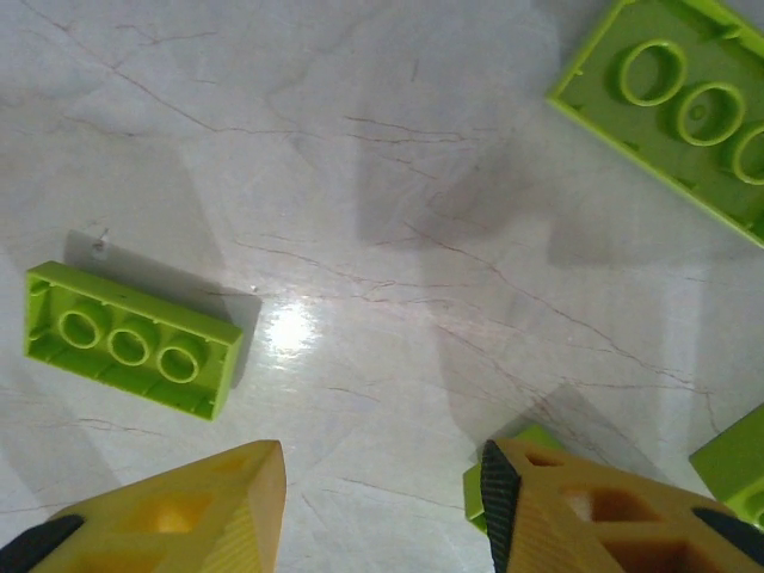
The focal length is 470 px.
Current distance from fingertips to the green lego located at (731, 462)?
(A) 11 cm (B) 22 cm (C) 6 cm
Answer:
(A) 11 cm
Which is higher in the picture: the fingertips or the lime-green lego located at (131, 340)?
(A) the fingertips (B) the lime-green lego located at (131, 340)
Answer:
(B) the lime-green lego located at (131, 340)
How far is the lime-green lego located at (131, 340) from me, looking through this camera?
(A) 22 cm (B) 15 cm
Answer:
(B) 15 cm
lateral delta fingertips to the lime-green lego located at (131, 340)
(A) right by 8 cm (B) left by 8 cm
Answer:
(B) left by 8 cm
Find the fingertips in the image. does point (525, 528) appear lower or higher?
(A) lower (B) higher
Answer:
(A) lower
